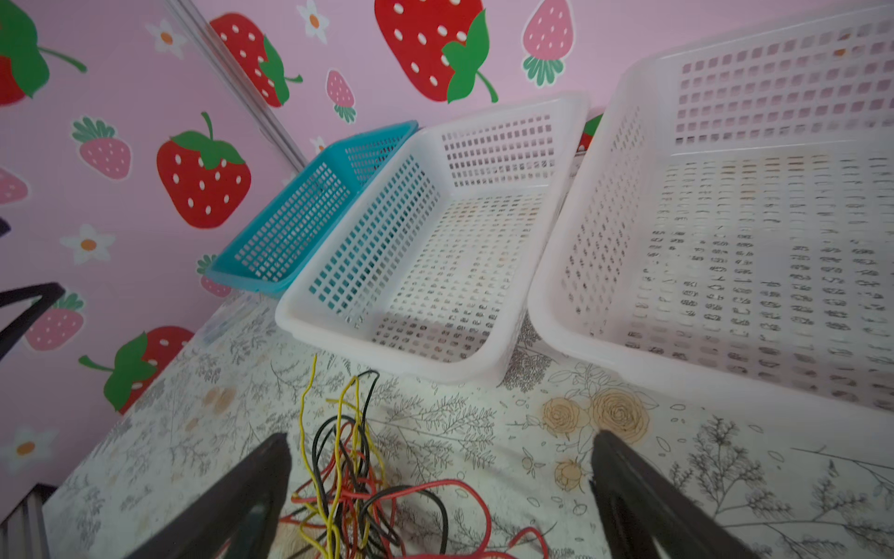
(1) how far left or right do the fingers have to go to be in line with the white basket at (408,294)
A. left by 40 mm B. right by 40 mm
Solution: A
(2) What's the depth to the white basket at (408,294)?
A. 259 mm B. 414 mm
Solution: B
